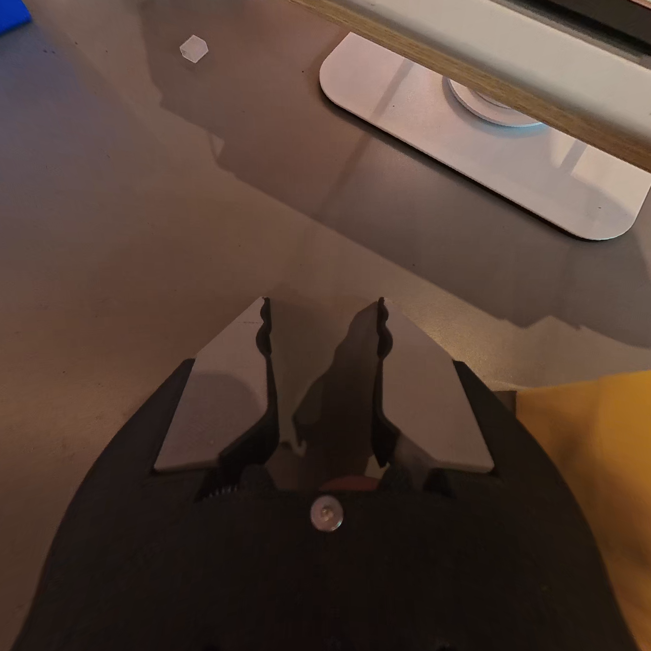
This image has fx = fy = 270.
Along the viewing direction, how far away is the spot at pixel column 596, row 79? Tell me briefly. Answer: That's 75 mm.
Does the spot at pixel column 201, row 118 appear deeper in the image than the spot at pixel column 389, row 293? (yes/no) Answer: yes
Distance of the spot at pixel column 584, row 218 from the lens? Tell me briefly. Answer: Its depth is about 167 mm.
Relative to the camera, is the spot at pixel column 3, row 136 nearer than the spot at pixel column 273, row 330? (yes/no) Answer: no
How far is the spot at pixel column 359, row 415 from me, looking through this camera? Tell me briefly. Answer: Somewhere near 141 mm.
